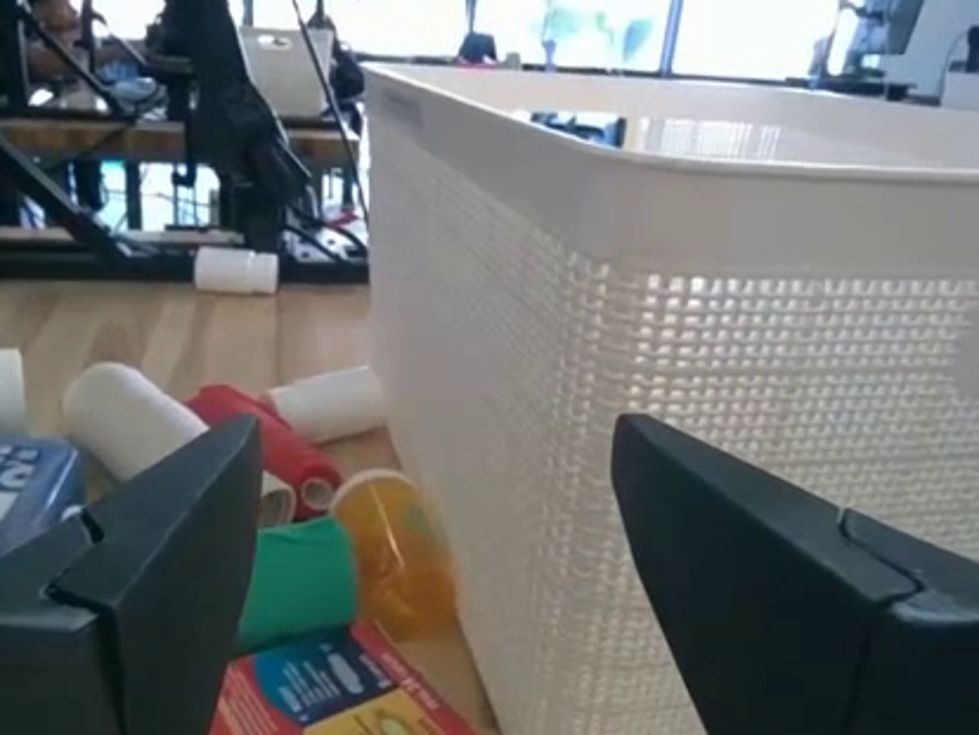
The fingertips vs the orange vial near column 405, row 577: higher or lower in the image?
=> higher
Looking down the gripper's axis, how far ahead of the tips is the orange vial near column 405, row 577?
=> 16.5 centimeters
